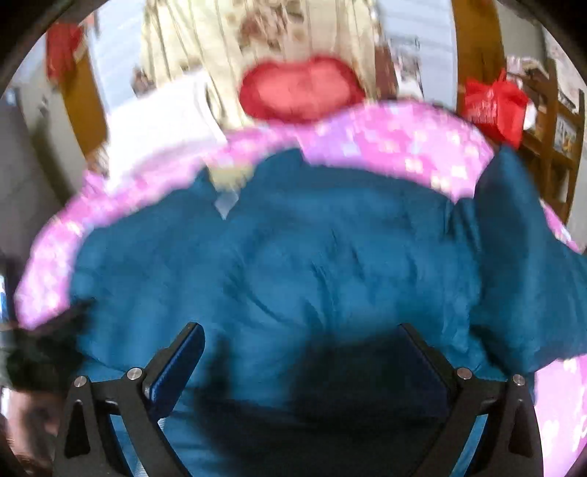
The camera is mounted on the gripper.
(1) From where this photo was taken, how far away is the jacket located at (x=312, y=257) (centimetres)? A rough figure will do. Format: JSON
Solution: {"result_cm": 19}
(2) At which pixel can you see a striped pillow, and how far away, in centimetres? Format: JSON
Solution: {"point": null, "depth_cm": null}
